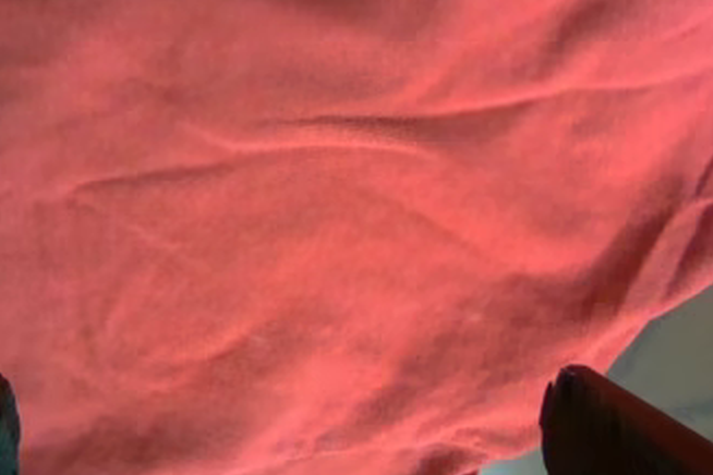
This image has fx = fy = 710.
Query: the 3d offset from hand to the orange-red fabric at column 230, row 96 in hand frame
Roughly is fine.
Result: left 0.01 m / up 0.02 m / forward 0.07 m
